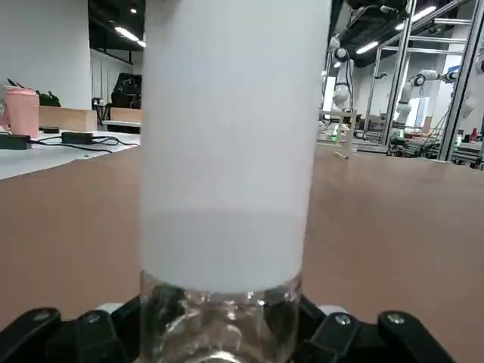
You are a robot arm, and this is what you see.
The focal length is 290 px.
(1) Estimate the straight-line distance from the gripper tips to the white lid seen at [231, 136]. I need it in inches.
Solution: 4.0 inches
